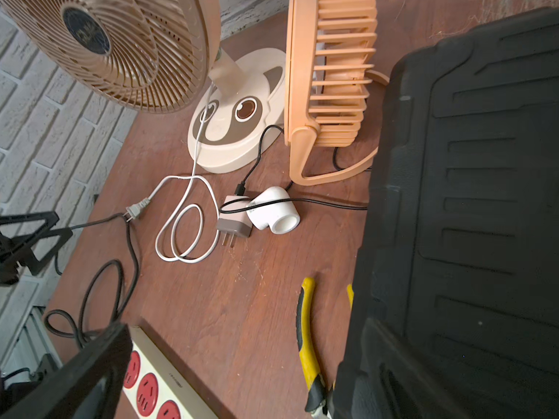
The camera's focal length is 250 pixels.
1. What's the along-axis gap between the gripper tips and the power strip?
~9 cm
2. Please give the horizontal and the vertical move that line up the jaws with the power strip.
10 cm to the left / 21 cm down
3. Please report the distance between the fingertips and the plug at (234, 224).
~21 cm
